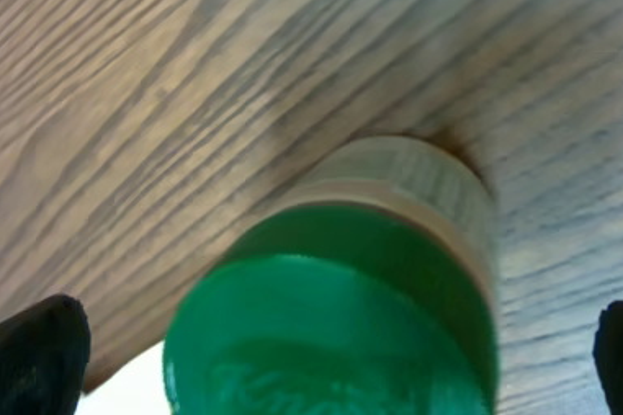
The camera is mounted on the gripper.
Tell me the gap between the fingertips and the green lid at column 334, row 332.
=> 8 millimeters
